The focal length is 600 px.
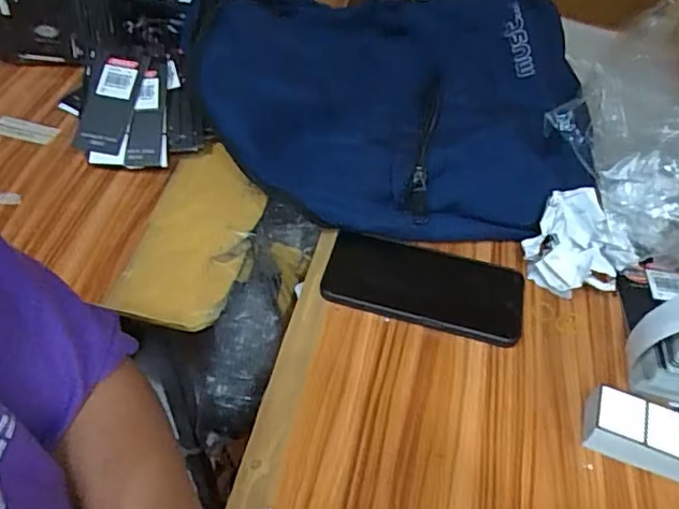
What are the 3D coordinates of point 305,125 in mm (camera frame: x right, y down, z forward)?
(-33, -128, 585)

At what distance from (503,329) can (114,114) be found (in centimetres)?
42.0

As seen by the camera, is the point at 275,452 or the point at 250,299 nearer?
the point at 275,452

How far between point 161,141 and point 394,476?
1.224 ft

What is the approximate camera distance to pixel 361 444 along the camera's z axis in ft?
1.45

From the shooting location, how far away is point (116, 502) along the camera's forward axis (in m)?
0.30

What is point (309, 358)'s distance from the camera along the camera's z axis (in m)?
0.48

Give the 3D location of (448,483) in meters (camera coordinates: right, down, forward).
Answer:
(0.076, 0.159, 0.427)

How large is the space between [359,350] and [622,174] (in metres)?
0.32

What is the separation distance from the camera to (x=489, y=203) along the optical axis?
1.805ft

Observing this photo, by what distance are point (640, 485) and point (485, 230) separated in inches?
9.48

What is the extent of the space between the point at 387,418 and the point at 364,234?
0.17 meters

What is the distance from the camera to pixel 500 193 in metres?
0.55

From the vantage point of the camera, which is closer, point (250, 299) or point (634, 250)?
point (634, 250)

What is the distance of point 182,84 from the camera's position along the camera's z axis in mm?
604

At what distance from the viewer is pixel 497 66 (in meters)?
0.65

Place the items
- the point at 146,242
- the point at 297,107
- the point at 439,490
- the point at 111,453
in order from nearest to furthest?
the point at 111,453 < the point at 439,490 < the point at 146,242 < the point at 297,107

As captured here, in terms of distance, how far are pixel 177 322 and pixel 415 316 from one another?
0.19 m

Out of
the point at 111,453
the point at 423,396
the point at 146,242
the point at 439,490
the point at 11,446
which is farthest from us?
the point at 146,242

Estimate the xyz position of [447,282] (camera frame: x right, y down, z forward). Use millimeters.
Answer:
(95, 25, 525)

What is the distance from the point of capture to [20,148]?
2.002 feet

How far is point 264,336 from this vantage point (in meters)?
0.66

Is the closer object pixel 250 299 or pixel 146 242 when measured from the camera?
pixel 146 242
